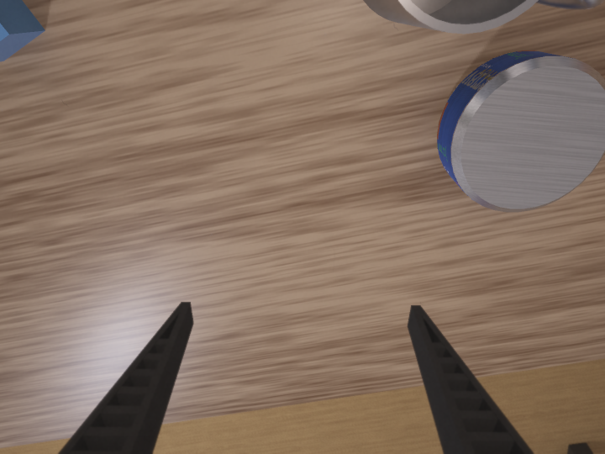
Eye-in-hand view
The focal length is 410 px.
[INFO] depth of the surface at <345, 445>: 1544 mm.
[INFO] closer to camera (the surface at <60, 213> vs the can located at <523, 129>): The can located at <523, 129>.
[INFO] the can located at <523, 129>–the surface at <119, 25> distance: 221 mm.
